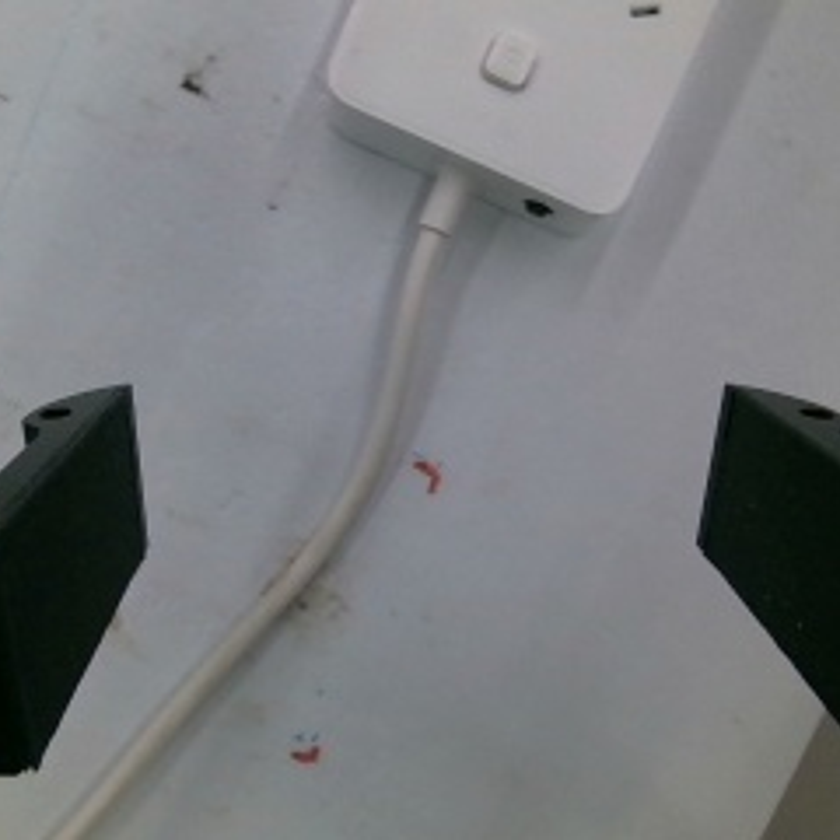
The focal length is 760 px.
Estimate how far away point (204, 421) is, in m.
0.234
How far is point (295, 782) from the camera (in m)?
0.243
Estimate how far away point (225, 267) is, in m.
0.230
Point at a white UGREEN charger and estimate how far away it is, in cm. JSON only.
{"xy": [519, 89], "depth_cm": 19.8}
